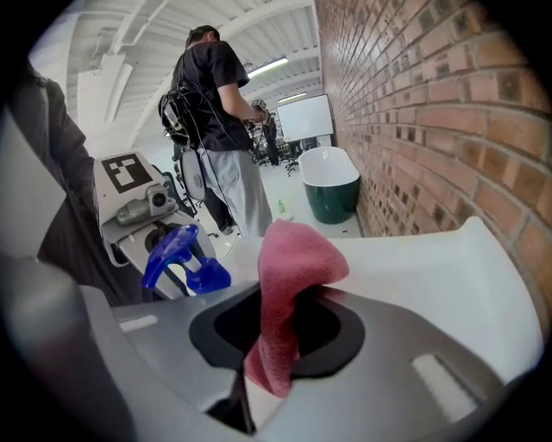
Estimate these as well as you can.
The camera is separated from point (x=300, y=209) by 1.911 m.
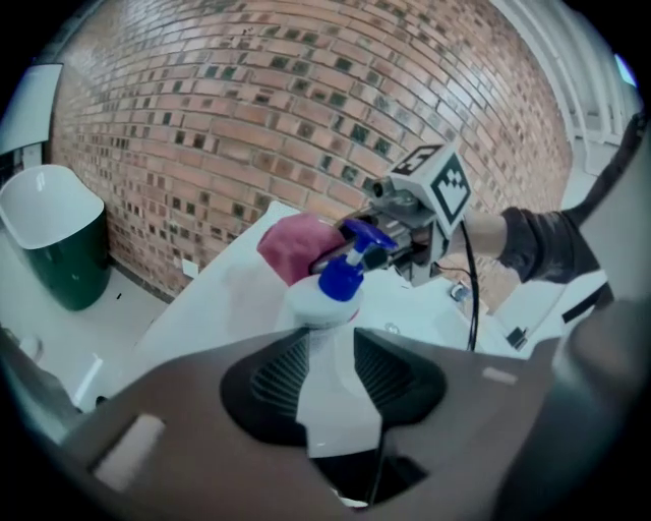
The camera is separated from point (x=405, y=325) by 0.337 m.
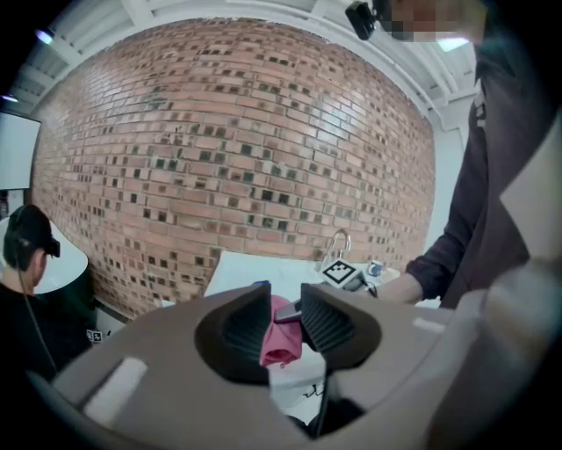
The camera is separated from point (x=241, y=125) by 0.506 m.
